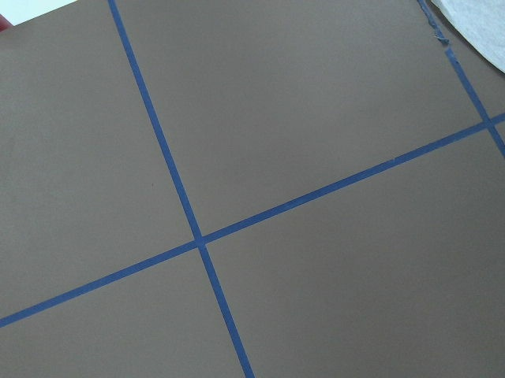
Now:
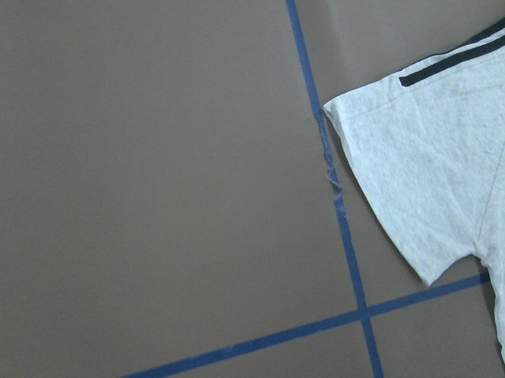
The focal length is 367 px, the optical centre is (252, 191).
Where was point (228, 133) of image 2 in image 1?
[354, 24]
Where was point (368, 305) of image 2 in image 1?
[490, 117]
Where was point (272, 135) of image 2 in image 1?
[386, 17]
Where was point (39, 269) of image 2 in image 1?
[258, 134]
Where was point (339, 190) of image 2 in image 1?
[447, 42]
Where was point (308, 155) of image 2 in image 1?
[416, 25]
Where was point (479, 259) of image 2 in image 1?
out of view
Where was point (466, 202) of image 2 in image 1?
out of view
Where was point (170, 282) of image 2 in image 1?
[341, 127]
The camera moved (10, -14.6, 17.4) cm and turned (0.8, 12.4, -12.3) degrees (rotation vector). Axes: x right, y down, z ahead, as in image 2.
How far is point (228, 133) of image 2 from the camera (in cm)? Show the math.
In image 1: (354, 24)
Lens distortion: small
Corrected for the turn = (354, 24) rotated by (-0.8, -12.4, 12.3) degrees = (303, 53)
Parallax in y = 53 - 133 = -80 px
Pixels from centre = 53 - 191 = -138 px
Depth = (focal length * move down - pixels from centre * move ahead) / parallax = (367 * (-14.6) - (-138) * 17.4) / (-80) = (-5358.2 - (-2401.2)) / (-80) = -2957 / (-80) = 37.0 cm
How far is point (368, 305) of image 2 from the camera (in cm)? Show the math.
In image 1: (490, 117)
Lens distortion: small
Corrected for the turn = (490, 117) rotated by (-0.8, -12.4, 12.3) degrees = (398, 169)
Parallax in y = 169 - 305 = -136 px
Pixels from centre = 169 - 191 = -22 px
Depth = (focal length * move down - pixels from centre * move ahead) / parallax = (367 * (-14.6) - (-22) * 17.4) / (-136) = (-5358.2 - (-382.8)) / (-136) = -4975.4 / (-136) = 36.6 cm
